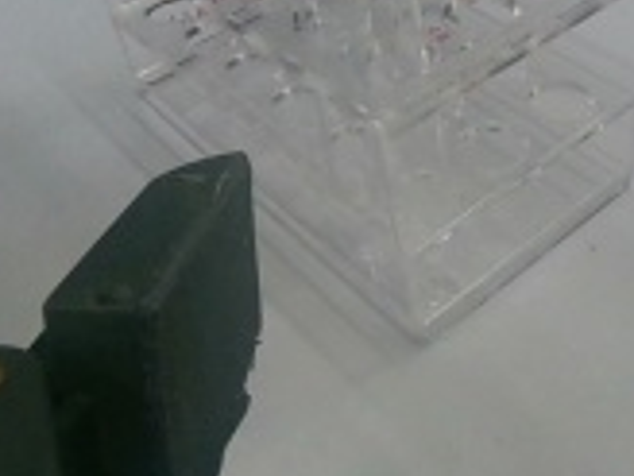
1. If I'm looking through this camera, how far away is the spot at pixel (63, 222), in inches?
10.4 inches
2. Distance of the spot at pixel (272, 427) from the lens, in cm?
20.2 centimeters
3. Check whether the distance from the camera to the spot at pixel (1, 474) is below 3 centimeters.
no
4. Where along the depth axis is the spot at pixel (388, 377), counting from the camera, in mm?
205 millimeters
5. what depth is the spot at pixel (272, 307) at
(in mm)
227 millimeters
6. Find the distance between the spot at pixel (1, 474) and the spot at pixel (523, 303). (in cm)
16.7 centimeters
